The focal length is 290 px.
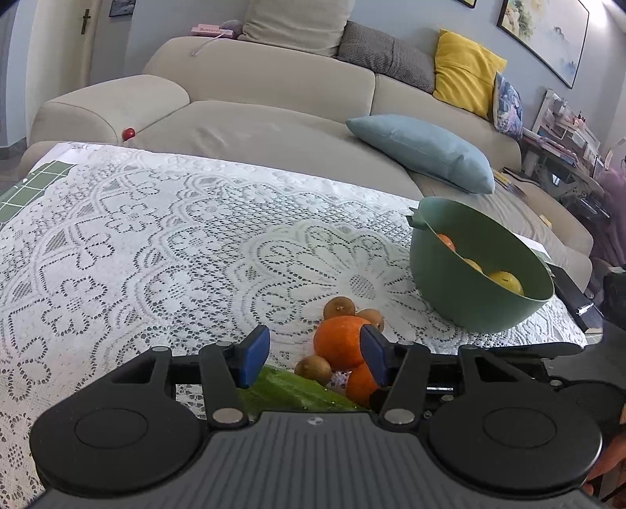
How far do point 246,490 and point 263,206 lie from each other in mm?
365

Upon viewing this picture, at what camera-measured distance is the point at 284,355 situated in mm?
210

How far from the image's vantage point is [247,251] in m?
0.296

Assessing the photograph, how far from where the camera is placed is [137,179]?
357mm

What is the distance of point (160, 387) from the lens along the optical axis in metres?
0.067

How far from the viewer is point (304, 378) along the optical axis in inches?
6.49

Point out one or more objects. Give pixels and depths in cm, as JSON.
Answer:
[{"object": "beige sofa", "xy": [254, 98], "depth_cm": 101.2}, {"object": "tabletop", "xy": [164, 243], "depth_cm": 27.0}, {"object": "pale blue cushion", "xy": [423, 151], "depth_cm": 70.6}]

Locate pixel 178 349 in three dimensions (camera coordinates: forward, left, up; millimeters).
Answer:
(187, 98, -63)

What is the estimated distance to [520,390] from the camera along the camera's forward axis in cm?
5.6

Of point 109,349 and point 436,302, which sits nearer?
point 109,349

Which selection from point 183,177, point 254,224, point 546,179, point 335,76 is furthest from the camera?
point 546,179

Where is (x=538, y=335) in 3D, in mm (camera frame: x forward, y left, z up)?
(311, -313, -104)

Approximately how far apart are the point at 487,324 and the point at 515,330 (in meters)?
0.108

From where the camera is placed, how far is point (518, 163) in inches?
51.58

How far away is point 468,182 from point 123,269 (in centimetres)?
78.5

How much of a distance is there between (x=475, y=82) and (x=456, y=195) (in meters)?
0.935

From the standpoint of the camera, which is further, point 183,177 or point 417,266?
point 183,177

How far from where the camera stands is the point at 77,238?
234mm
